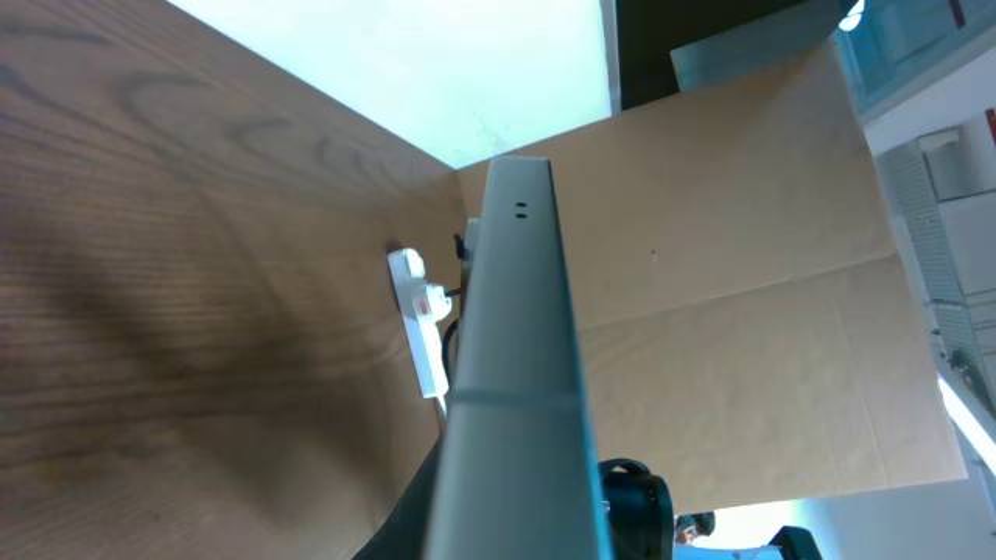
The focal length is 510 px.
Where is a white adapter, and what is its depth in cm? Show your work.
Position in the image: (424, 302)
Edge pixels: (404, 327), (445, 317)
Span in pixels = √((445 − 404)² + (327 − 317)²) = 42 px
Real span ≈ 5.7 cm
Distance = focal length × real span / span in pixels = 510 × 5.7 / 42 = 69.2 cm
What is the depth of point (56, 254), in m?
0.29
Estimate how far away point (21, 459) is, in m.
0.25
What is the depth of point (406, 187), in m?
0.83
